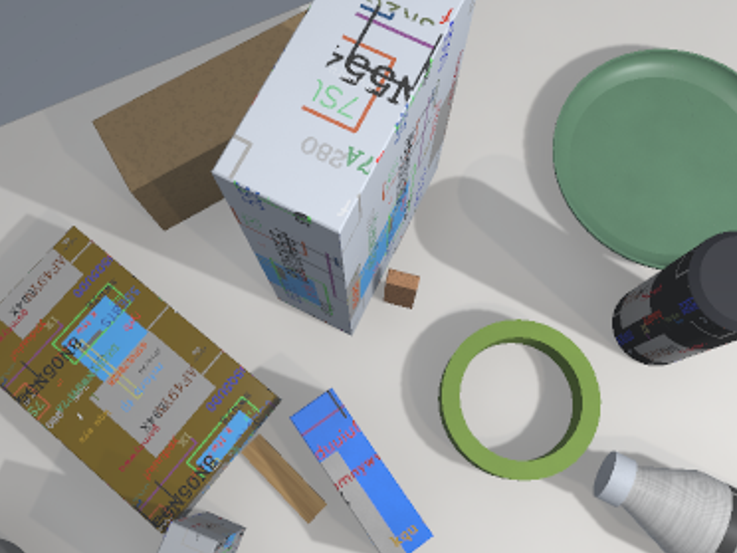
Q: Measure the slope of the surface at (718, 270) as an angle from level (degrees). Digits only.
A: 0
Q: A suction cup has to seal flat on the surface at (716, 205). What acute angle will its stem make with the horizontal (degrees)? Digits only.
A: 90
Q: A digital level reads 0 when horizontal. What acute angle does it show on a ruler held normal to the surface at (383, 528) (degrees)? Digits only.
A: 90
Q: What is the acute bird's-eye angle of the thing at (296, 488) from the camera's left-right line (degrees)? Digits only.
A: 44
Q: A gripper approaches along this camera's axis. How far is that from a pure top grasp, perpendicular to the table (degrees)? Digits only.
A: 14
